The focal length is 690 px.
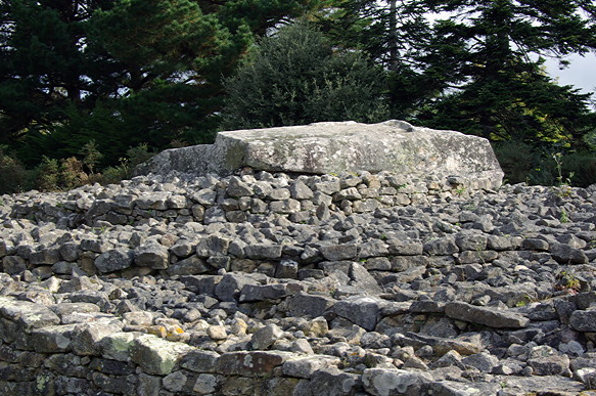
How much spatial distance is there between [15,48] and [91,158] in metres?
7.66

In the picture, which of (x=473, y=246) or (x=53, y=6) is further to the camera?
(x=53, y=6)

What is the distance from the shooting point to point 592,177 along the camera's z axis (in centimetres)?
1101

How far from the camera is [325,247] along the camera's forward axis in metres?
5.47

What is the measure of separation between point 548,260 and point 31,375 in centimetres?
379

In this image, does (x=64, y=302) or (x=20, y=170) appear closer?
(x=64, y=302)

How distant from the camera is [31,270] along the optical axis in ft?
20.1

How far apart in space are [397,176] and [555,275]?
12.4 feet

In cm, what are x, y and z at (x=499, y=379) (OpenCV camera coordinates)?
(88, 79, 302)

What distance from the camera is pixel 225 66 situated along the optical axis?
17.3m

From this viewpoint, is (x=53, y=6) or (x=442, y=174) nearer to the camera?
(x=442, y=174)

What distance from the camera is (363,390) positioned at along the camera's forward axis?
3131 mm

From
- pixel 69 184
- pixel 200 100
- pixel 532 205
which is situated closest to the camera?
pixel 532 205

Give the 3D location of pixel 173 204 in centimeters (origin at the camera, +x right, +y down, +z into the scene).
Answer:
(-132, 7, 728)

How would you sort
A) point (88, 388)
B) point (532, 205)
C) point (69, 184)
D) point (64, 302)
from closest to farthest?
point (88, 388) < point (64, 302) < point (532, 205) < point (69, 184)

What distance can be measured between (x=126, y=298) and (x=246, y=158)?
11.9ft

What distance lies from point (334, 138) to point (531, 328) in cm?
552

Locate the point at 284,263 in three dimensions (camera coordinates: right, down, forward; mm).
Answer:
(-106, 518, 5455)

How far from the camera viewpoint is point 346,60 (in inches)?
555

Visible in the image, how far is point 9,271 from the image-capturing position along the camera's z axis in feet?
20.4

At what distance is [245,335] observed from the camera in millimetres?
4148

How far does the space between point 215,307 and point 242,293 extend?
22 centimetres

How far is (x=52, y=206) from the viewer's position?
8424mm
